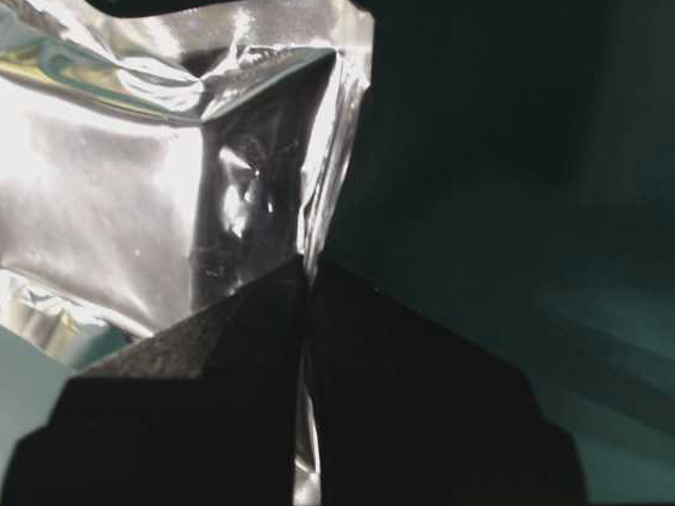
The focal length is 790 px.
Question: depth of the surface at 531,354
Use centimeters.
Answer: 14.6 cm

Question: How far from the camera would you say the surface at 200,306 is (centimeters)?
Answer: 19.2 cm

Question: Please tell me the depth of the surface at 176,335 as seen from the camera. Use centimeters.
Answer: 10.4 cm

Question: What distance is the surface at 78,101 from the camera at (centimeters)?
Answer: 19.7 cm

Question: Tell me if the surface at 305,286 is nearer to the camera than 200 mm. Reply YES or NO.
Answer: YES

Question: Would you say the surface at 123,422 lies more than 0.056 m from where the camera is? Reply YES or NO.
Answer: YES

